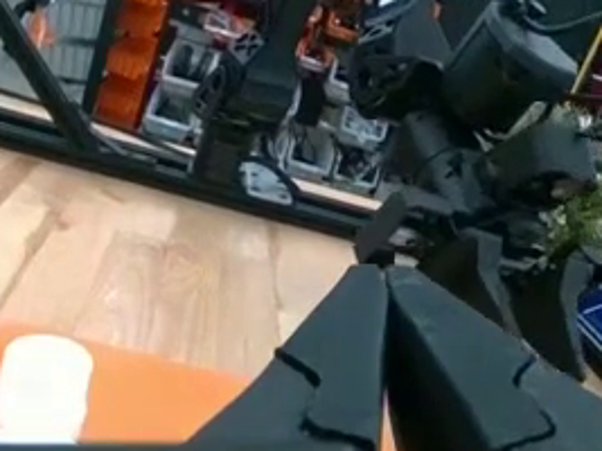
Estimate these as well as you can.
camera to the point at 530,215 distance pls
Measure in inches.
17.8 in
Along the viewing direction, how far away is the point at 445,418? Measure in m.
0.074 m
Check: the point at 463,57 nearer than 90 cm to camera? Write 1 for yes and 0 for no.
1
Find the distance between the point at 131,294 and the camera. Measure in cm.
53.4 cm
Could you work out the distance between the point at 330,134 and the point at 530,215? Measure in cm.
204.9 cm
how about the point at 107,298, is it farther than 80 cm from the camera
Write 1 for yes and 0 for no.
0
